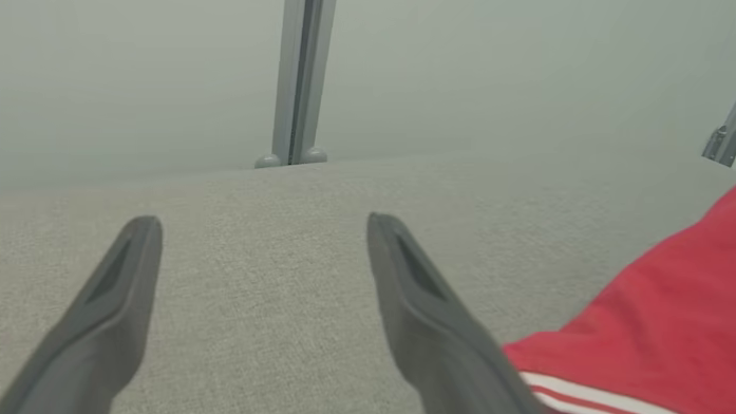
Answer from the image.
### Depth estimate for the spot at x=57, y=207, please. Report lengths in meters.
0.320 meters

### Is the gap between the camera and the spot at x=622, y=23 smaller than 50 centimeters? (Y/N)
N

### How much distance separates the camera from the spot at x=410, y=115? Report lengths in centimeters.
82.7 centimeters

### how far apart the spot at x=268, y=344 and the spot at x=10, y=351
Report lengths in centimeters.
11.4 centimeters

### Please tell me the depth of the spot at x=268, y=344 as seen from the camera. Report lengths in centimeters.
23.6 centimeters

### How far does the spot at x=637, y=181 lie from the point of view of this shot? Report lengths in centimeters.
51.2 centimeters

